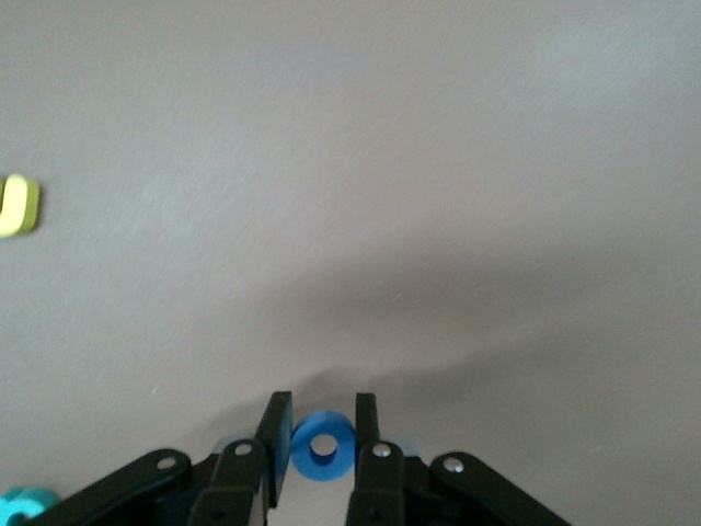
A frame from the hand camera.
Check whether the distance from the camera to the point at (383, 429) is below 310 mm. (yes/no)

yes

how far away is the point at (627, 464) from the camera in this shot

206 mm

How much distance separates the camera from the point at (4, 281)?

185 mm

From the point at (367, 352), how far is the point at (93, 237)?

133 mm

Work out how far the point at (367, 352) is from the camera's viewpoint.

195 mm

